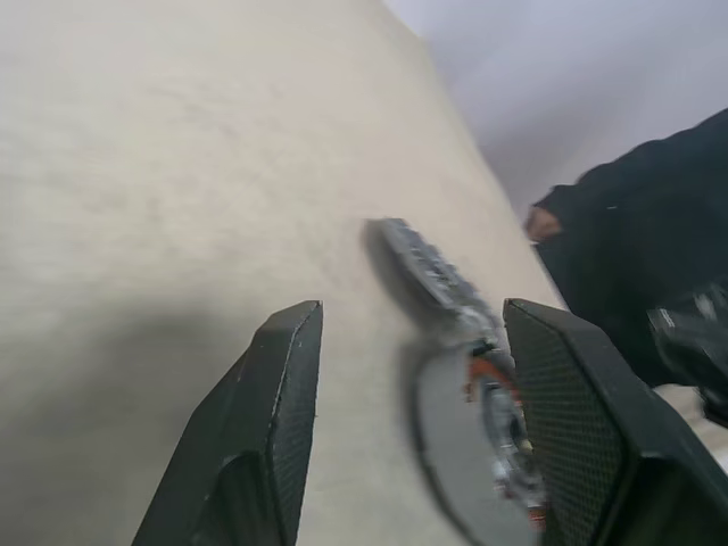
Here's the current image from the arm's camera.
How much distance separates the camera from the spot at column 250, row 486?
1) 6.2 centimetres
2) 11.2 centimetres
Answer: 1
If I'm looking through this camera, how far away is the spot at column 594, row 453?
1) 6.5 centimetres
2) 14.1 centimetres
3) 3.0 centimetres
Answer: 1
I want to know how far the spot at column 71, row 287 is from the camera.
1) 6.8 centimetres
2) 10.3 centimetres
3) 15.6 centimetres
Answer: 2
Estimate the real-world distance between the spot at column 187, row 168 and the spot at column 226, row 178. Answer in cm.
Answer: 1.7 centimetres
